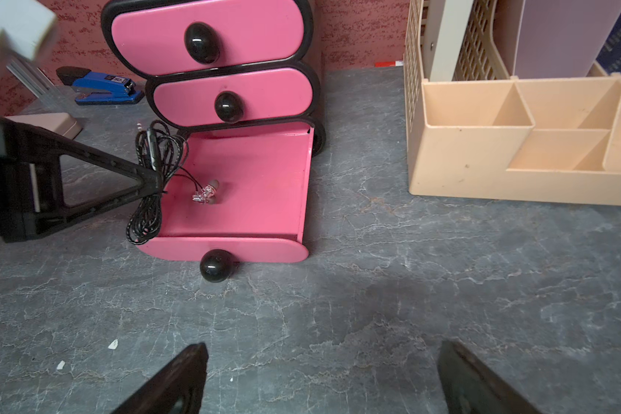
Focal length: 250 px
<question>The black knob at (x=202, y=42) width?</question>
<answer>2.9 centimeters</answer>
